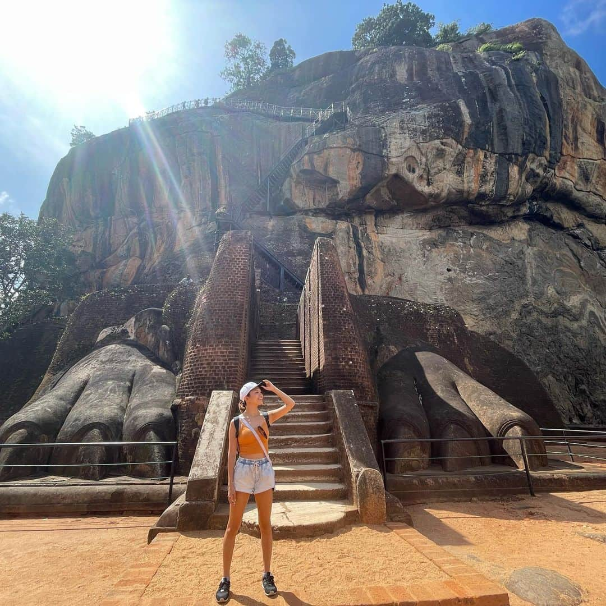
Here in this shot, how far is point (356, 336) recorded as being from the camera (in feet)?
25.6

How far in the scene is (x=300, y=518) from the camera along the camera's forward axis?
398 cm

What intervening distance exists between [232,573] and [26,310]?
21.8m

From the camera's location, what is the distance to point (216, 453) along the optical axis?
4.89 meters

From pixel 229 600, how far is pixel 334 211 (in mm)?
22931

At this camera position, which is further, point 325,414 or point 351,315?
point 351,315

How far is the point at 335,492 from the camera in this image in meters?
4.65

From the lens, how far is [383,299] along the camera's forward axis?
38.9ft

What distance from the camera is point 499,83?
23141mm

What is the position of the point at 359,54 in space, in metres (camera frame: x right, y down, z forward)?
(4.55, -20.08, 30.80)

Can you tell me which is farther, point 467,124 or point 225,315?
point 467,124

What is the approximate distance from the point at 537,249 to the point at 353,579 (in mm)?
25422

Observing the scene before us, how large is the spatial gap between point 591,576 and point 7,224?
2749cm

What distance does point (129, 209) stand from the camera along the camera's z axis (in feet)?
93.2

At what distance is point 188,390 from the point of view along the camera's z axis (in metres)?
7.12

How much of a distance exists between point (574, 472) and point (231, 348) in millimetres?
6693

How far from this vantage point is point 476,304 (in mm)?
21672

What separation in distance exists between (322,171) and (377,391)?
1758cm

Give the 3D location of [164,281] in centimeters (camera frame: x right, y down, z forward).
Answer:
(-852, -133, 2352)

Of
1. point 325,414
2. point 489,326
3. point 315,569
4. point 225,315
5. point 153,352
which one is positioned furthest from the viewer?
point 489,326

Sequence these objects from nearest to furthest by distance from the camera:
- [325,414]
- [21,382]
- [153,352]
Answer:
1. [325,414]
2. [153,352]
3. [21,382]

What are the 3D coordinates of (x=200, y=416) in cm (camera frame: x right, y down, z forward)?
(-183, 201, 680)
